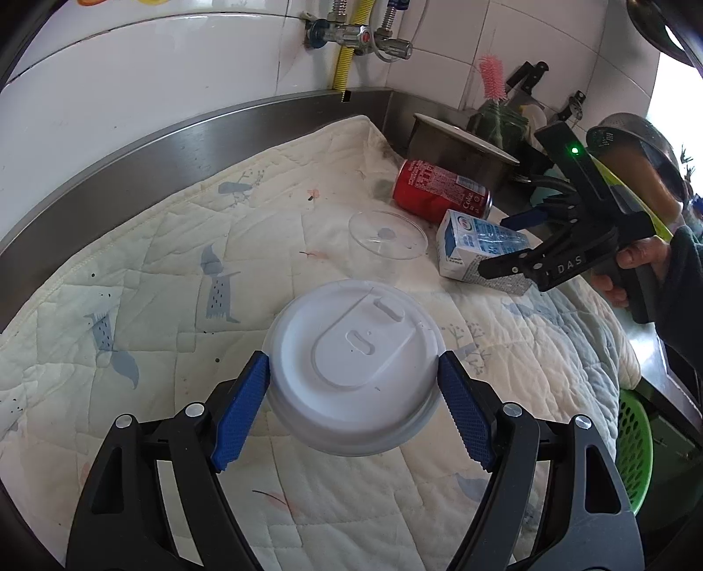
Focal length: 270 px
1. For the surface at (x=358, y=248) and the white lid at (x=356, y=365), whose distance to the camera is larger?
the surface at (x=358, y=248)
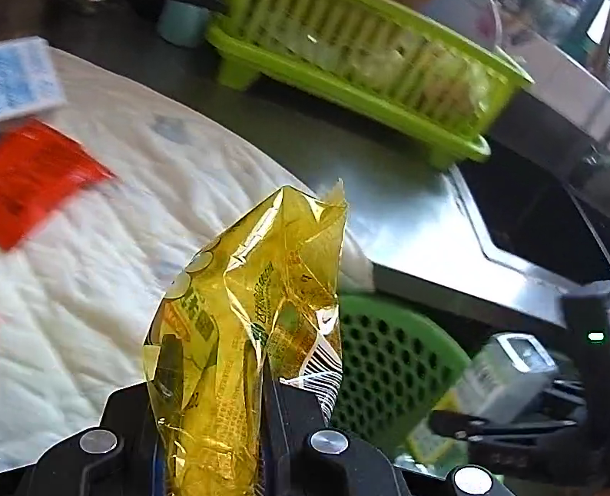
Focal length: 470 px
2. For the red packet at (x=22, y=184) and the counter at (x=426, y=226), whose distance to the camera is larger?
the counter
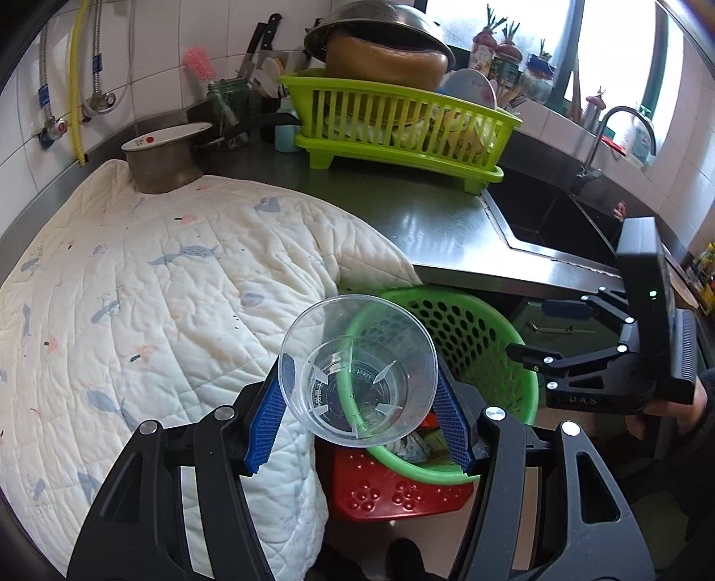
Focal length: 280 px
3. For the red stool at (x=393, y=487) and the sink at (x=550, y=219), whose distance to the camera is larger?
the sink
